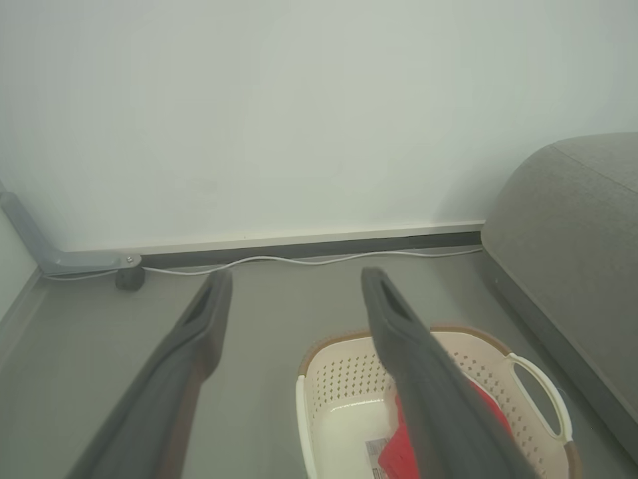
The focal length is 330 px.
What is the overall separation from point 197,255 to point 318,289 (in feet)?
0.997

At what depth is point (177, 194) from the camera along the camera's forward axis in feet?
2.223

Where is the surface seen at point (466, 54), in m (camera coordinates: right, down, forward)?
(0.264, -0.331, 0.596)

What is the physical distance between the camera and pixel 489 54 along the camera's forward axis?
60.3cm

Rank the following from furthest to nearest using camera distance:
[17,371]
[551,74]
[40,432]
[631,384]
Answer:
[551,74] → [17,371] → [40,432] → [631,384]

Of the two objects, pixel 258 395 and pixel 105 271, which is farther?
pixel 105 271

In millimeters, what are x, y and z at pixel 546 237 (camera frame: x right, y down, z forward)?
(374, -4, 541)

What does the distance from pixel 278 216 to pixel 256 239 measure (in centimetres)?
8.0

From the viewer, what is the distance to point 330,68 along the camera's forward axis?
0.576m

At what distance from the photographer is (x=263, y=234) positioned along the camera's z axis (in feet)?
2.552

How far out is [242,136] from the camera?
0.624m

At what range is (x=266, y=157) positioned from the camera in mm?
659

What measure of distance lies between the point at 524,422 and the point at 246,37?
0.687 m

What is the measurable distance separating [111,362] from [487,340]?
2.110 feet

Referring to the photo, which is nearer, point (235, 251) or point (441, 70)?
point (441, 70)

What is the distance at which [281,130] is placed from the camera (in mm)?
629

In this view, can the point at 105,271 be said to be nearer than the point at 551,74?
No

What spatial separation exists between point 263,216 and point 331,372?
0.398m

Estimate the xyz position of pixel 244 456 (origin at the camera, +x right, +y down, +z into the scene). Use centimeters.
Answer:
(-11.0, 32.4, 46.0)

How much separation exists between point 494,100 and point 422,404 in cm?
74.3

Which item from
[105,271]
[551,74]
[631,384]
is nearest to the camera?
[631,384]

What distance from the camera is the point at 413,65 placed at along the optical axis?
59.6cm

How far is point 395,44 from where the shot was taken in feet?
1.868
